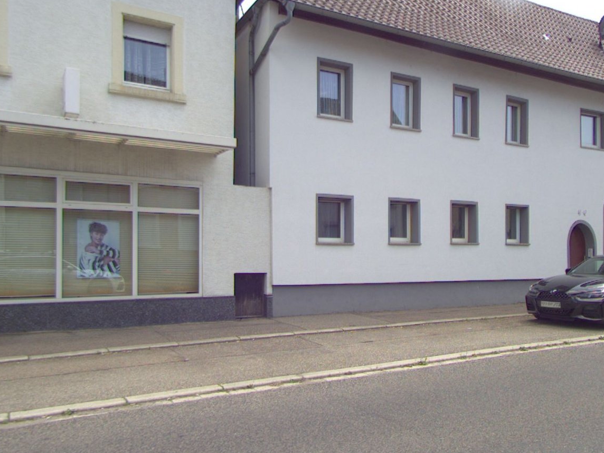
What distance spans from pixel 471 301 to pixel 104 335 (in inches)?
351

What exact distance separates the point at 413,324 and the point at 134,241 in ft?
17.6

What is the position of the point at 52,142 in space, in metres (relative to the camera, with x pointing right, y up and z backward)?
(-4.10, 1.33, -8.69)

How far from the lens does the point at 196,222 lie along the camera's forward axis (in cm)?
984

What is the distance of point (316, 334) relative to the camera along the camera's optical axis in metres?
8.64

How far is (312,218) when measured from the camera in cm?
1105

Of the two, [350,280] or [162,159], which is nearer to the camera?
[162,159]

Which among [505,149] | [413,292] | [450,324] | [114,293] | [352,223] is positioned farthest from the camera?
[505,149]

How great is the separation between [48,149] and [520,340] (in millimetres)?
8215

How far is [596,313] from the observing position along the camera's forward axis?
976cm

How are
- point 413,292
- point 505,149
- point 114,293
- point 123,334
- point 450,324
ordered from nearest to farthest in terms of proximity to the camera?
point 123,334 < point 114,293 < point 450,324 < point 413,292 < point 505,149

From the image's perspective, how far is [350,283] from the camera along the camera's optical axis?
37.7ft

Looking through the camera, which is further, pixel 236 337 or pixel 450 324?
pixel 450 324

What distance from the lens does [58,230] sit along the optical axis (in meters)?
8.77

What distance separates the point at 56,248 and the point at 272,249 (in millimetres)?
3967

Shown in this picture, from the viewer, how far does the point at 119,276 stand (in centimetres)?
928

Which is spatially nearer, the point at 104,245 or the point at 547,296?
the point at 104,245

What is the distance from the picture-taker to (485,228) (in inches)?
525

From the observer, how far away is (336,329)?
359 inches

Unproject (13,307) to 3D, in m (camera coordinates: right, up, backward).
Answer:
(-4.56, -1.24, -8.28)

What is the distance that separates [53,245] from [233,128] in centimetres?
496

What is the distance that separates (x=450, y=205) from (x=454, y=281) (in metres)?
2.09

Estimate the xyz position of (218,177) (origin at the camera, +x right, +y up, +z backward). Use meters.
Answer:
(-1.61, 0.90, -10.10)
